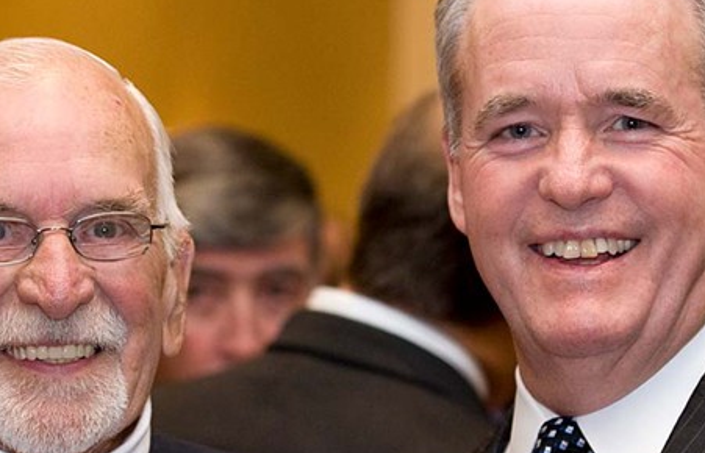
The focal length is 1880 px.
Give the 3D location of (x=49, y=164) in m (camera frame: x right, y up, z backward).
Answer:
(-0.37, 0.08, -2.32)

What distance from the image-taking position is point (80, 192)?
232cm

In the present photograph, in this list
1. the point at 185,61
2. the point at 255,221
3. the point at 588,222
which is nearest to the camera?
the point at 588,222

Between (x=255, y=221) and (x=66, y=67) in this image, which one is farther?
(x=255, y=221)

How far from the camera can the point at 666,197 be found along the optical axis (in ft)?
7.18

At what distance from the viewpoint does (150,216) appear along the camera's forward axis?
7.91ft

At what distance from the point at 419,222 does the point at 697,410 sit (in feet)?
4.30

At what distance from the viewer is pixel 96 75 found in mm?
2422

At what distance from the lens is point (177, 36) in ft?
27.9

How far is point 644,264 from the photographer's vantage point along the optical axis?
2.18 meters

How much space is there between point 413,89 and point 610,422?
271 inches

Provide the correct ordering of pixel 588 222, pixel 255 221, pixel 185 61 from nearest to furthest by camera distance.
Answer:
pixel 588 222 < pixel 255 221 < pixel 185 61

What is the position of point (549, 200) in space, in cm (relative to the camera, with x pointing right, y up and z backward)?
(23, 3, -220)

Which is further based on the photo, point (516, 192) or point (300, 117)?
point (300, 117)

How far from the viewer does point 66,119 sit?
7.70 ft

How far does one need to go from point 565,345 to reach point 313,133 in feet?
22.4

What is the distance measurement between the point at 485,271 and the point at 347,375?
3.59 ft

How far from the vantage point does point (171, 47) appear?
8.48m

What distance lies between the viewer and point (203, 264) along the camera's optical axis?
400 centimetres

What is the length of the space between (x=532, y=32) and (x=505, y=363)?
1.45 meters

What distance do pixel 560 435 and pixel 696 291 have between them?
0.24 metres

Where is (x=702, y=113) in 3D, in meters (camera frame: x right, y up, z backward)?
(0.41, 0.13, -2.22)

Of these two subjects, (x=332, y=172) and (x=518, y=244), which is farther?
(x=332, y=172)
